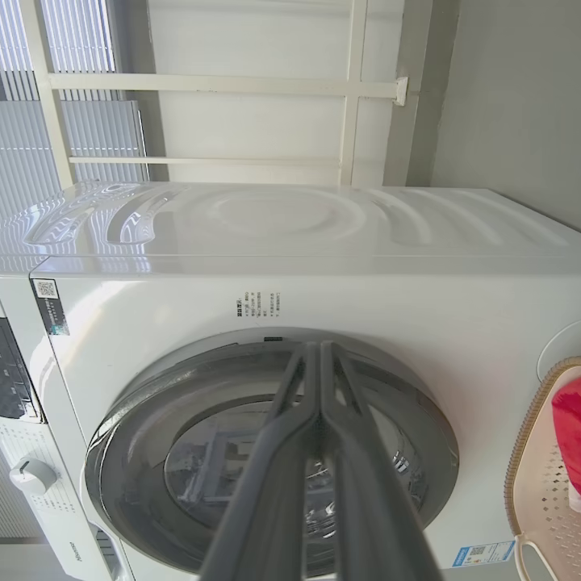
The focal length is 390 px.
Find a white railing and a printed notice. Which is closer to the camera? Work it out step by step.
White railing: at (349, 87), depth ≈ 105.5 cm
Printed notice: at (259, 305), depth ≈ 41.5 cm
Compare the depths: 41.5 < 105.5
Answer: printed notice
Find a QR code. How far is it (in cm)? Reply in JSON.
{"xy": [43, 285], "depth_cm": 38.5}
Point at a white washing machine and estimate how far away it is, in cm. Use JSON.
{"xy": [130, 307], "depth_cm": 40.8}
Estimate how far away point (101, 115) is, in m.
1.057
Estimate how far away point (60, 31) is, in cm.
94.4
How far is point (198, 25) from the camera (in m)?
0.991
